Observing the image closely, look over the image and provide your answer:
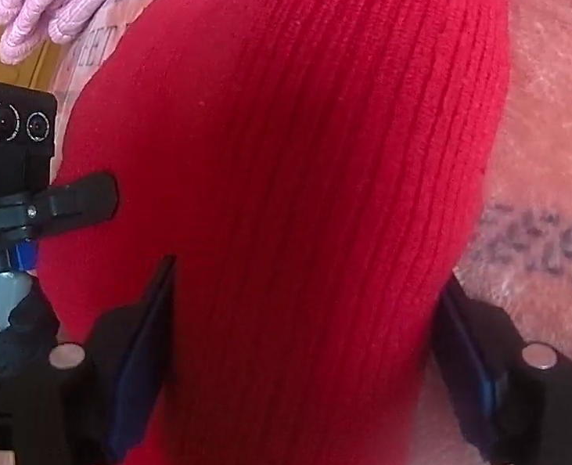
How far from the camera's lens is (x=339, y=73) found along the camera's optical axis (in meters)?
0.085

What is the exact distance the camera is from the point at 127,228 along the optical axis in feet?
0.561

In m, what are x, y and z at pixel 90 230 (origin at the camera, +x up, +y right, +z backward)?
(-0.001, -0.084, -0.196)

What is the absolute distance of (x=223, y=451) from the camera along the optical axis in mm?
97

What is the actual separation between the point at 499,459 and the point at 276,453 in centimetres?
4.4

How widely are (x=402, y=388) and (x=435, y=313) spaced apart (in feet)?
0.057

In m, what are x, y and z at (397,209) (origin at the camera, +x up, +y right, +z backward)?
(0.004, 0.020, -0.086)

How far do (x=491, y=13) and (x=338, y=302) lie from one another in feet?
0.222

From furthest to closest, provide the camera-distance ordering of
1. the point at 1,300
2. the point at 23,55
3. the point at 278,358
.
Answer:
the point at 23,55 → the point at 1,300 → the point at 278,358

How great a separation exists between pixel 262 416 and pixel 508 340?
49 millimetres

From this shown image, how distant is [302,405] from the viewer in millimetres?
90

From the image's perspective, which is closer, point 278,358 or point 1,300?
point 278,358

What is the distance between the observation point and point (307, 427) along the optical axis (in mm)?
91

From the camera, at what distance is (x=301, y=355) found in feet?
0.295

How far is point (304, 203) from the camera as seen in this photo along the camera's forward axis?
3.48 inches

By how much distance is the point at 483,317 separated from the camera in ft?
0.289

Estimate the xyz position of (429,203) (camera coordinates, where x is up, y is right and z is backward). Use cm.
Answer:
(0.5, 2.7, -8.7)

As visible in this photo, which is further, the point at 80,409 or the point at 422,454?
the point at 422,454

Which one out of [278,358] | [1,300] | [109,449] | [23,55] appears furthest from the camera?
[23,55]

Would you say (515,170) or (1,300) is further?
(1,300)

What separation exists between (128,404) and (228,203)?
44 millimetres

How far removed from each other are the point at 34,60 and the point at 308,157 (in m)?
1.806

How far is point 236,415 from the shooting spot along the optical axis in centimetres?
9.5
